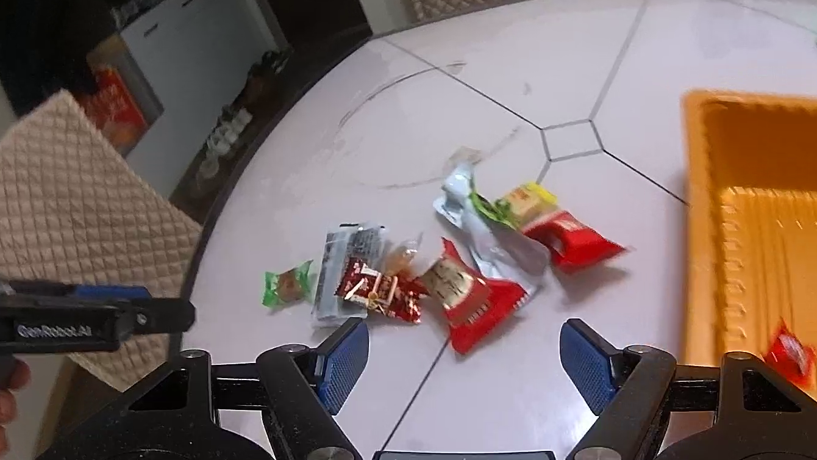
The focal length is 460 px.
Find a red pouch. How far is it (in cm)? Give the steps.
Position in the image: (574, 246)
Edge pixels: (557, 266), (584, 224)
Span in the image = sqrt((584 - 557)^2 + (266 - 224)^2) = 50 px
Actual span ≈ 3.0 cm
Distance = focal length * actual span / span in the image = 460 * 3.0 / 50 = 27.6 cm
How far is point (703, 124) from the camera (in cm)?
25.2
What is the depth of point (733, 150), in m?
0.272
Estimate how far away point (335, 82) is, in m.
0.591
